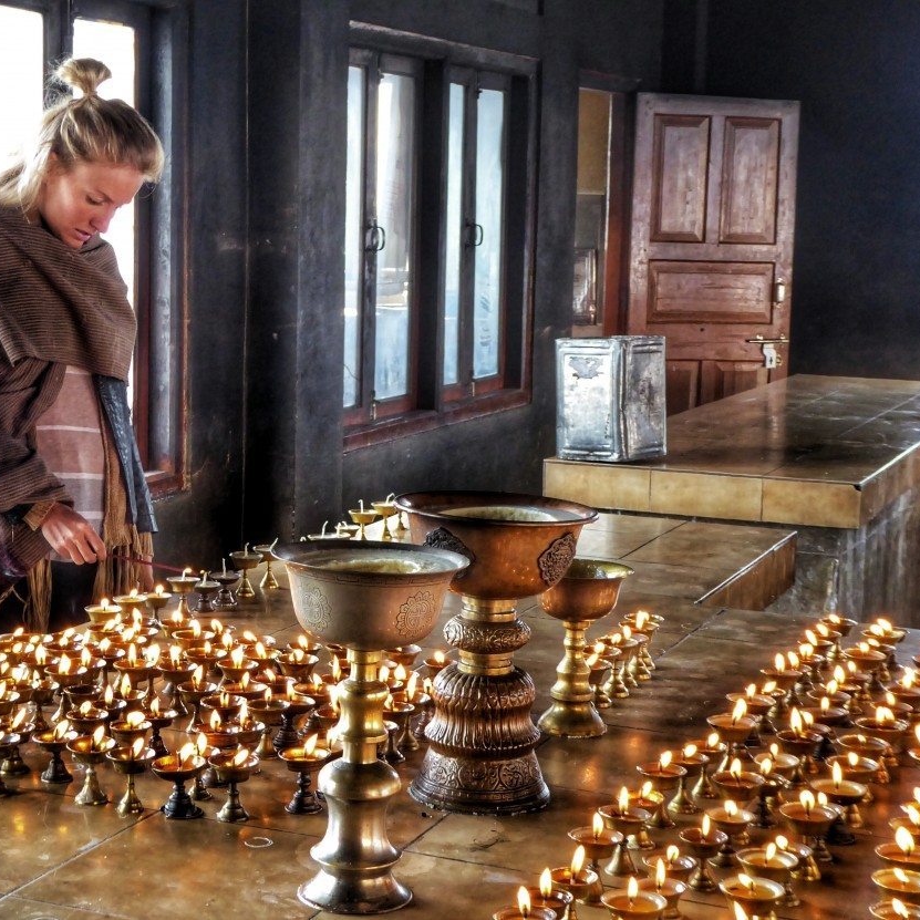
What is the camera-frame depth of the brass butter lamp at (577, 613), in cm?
288.5
